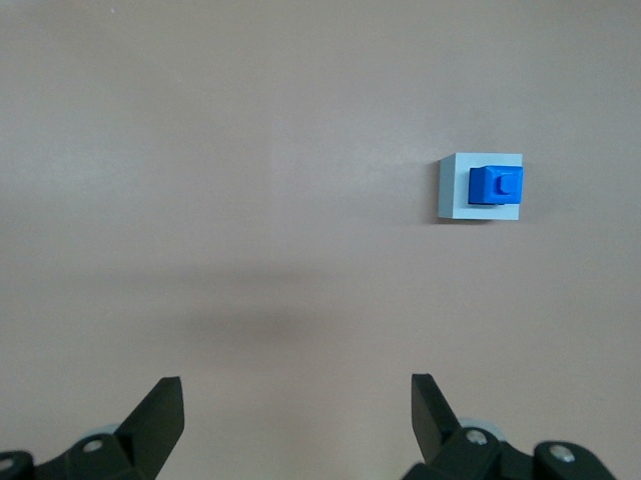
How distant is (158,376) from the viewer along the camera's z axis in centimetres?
64.9

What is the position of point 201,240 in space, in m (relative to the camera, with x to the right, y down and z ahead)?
(-0.200, 0.000, 0.626)

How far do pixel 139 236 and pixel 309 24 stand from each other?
432 millimetres

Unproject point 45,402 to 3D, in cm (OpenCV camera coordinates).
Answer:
(-48.0, 27.9, 65.6)

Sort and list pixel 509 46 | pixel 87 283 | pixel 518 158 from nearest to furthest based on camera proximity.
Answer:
pixel 518 158 < pixel 509 46 < pixel 87 283

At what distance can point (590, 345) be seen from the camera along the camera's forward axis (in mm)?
625

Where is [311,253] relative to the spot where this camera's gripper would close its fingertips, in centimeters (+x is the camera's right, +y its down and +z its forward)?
(-1.1, -3.3, 46.9)

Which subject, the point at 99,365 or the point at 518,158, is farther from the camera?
the point at 99,365

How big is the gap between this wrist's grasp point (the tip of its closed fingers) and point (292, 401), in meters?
0.540

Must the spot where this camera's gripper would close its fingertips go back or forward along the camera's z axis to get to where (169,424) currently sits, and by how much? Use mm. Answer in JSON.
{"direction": "back", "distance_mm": 20}

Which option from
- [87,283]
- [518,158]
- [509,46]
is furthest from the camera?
[87,283]

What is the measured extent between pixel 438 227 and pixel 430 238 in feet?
0.071

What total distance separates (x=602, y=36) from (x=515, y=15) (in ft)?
0.446

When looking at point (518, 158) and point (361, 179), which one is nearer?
point (518, 158)

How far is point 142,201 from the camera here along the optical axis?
0.623m

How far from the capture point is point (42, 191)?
62.5cm

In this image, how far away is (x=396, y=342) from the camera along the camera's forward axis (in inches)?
24.94

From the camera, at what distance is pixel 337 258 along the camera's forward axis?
2.045 ft

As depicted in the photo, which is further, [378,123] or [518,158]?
[378,123]

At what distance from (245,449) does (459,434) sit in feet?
2.162

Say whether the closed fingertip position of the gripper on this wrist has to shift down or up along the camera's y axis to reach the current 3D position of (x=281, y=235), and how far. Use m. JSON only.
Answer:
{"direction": "up", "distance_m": 0.062}

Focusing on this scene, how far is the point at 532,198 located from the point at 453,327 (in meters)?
0.241

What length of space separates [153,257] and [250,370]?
247 mm

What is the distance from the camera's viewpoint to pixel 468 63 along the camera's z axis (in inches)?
23.27

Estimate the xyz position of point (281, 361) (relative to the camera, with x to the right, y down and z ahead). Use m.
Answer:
(-0.071, 0.201, 0.641)

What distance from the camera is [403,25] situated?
1.932 ft

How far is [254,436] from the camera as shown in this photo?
0.653 m
